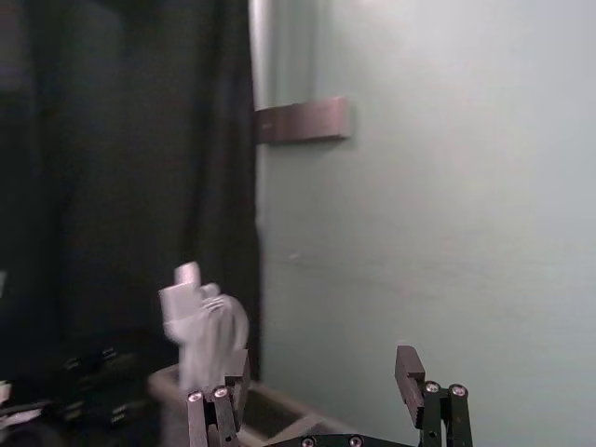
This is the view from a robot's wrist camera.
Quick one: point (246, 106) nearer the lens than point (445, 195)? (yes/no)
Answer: No
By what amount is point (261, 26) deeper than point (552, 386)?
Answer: That's about 13.3 inches.
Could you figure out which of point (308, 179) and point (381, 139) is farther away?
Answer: It would be point (308, 179).
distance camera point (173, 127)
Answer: Maybe 34.1 inches.
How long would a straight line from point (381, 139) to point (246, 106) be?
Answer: I get 14.5 inches.
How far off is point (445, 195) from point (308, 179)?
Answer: Around 13.1 inches, point to point.
